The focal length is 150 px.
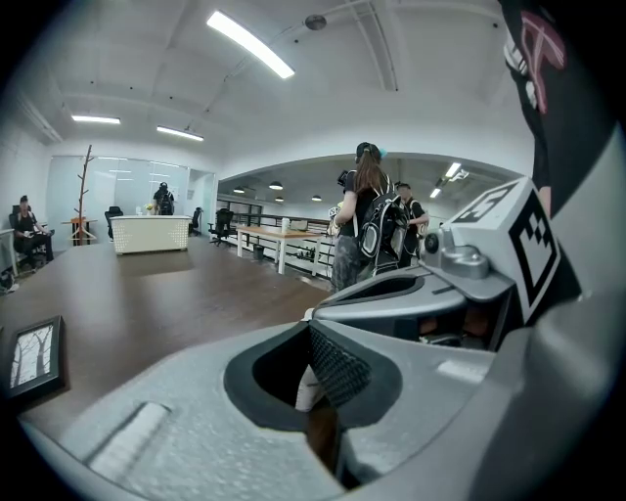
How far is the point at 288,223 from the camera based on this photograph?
72.11 inches

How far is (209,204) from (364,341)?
5.56 meters

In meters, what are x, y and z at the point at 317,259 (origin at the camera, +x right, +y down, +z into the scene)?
(0.124, 0.198, 2.566)

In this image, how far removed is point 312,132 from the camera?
237.5cm

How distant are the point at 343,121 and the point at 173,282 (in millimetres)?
3014

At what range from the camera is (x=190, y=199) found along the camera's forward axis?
13.166 feet

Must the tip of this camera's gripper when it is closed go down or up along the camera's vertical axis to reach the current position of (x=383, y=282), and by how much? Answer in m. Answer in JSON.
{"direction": "up", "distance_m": 0.023}

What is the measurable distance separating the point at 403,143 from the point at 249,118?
376.5 cm

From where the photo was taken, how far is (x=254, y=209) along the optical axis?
15.666ft

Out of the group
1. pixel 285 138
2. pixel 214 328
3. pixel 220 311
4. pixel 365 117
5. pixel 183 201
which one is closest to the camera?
pixel 214 328

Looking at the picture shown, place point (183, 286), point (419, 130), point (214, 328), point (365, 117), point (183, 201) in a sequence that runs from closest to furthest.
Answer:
1. point (214, 328)
2. point (183, 286)
3. point (419, 130)
4. point (365, 117)
5. point (183, 201)

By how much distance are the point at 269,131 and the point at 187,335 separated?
4055 mm

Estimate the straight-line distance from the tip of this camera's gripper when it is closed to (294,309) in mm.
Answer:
187

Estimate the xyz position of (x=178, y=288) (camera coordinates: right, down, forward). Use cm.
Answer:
(-30.3, 9.2, 26.8)

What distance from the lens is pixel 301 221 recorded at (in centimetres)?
245.9

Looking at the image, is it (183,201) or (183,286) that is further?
(183,201)

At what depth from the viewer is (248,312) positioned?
0.25m

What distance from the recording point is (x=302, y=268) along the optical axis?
2.81m

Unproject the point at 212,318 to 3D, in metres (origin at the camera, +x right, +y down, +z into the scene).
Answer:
(-0.165, 0.119, 0.210)

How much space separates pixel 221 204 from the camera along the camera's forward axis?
4.62 metres

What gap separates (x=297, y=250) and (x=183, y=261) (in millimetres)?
3050

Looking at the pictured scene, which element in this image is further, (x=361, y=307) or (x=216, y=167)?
(x=216, y=167)

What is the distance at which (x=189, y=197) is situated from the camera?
155.82 inches

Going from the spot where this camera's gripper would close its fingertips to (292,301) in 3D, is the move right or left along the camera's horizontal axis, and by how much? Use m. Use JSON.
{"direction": "left", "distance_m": 0.045}

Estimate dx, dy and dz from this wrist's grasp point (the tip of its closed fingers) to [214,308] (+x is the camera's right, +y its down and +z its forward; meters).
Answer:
(-0.186, 0.059, 0.127)

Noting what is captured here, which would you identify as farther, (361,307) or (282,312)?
(282,312)

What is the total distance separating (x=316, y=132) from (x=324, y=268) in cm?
259.3
